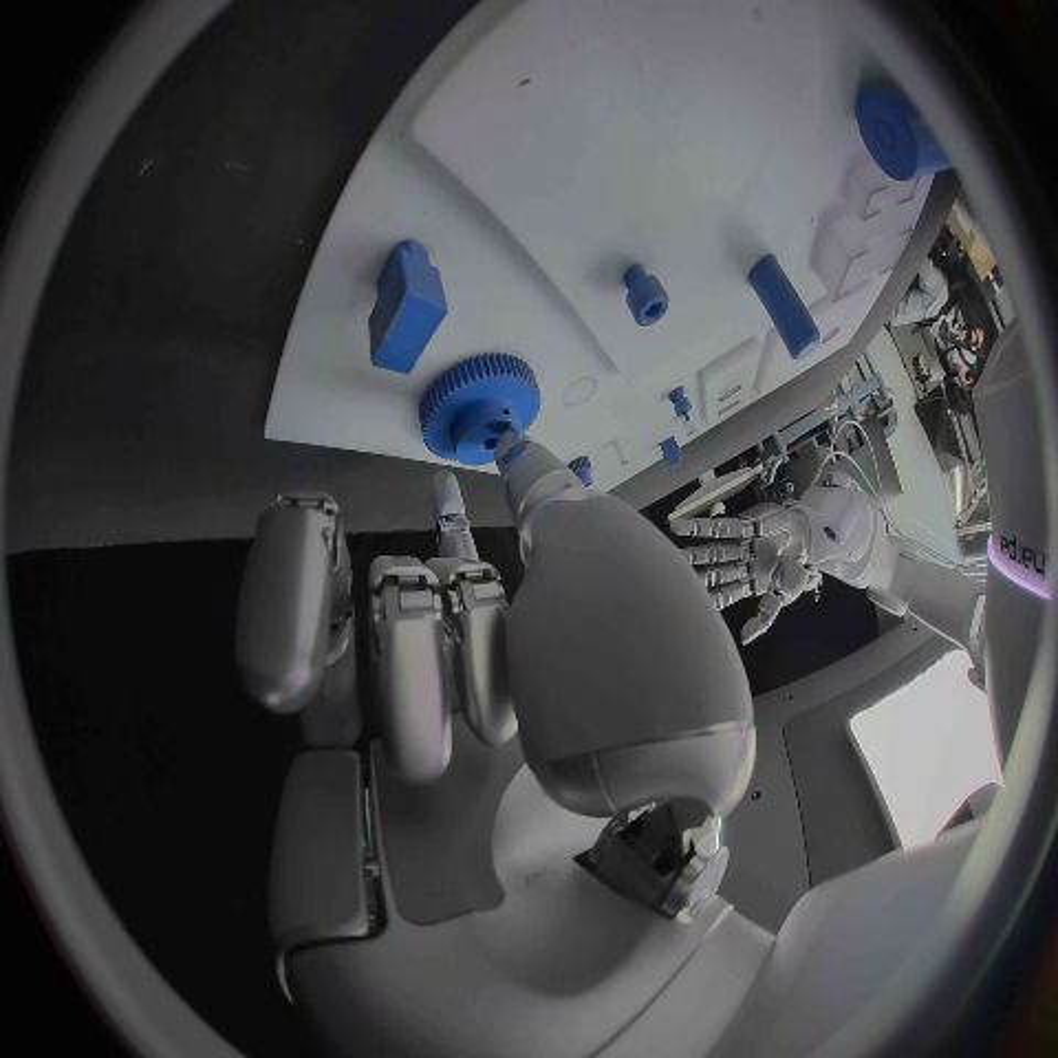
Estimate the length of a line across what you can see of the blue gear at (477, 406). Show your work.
Real span: about 5.7 cm
Endpoints: (429, 449), (527, 363)
Span in the image = sqrt((527 - 429)^2 + (449 - 363)^2) = 130 px
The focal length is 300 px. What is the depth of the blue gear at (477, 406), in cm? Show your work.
Distance from the camera = focal length * real span / span in the image = 300 * 5.7 / 130 = 13.2 cm
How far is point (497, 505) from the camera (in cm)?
30.2
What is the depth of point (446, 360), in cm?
11.1
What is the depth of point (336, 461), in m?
0.14
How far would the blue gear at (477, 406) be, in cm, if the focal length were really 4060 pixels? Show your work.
Distance from the camera = focal length * real span / span in the image = 4060 * 5.7 / 130 = 178.0 cm
